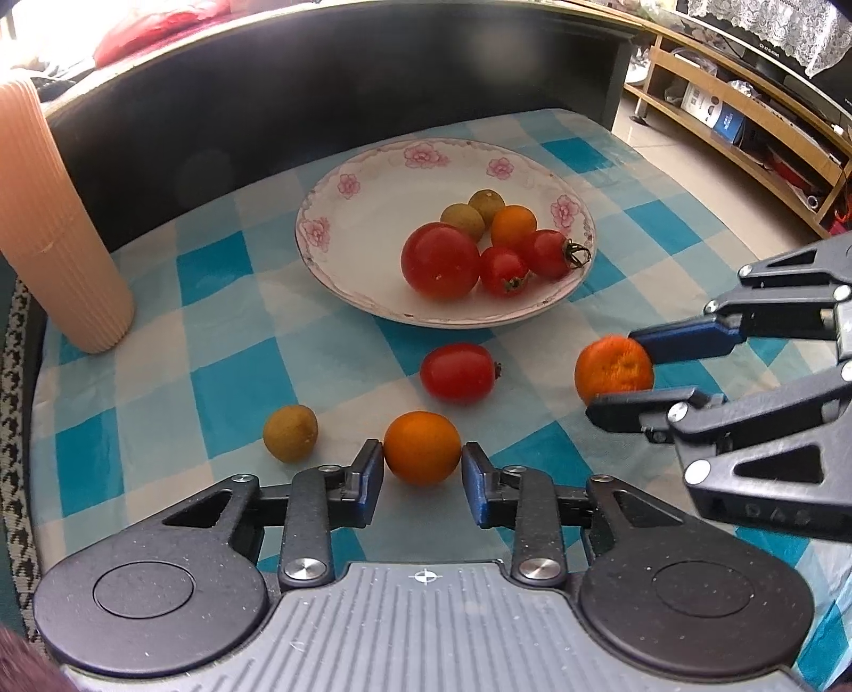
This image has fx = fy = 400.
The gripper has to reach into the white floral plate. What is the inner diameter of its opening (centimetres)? 17.7
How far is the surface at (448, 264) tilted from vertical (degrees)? 42
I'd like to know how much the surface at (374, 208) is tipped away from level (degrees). 11
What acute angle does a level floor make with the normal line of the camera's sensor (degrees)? 57
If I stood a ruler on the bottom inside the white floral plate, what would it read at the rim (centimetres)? 2.8
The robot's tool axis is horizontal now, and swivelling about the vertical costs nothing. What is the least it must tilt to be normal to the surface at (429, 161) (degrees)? 46
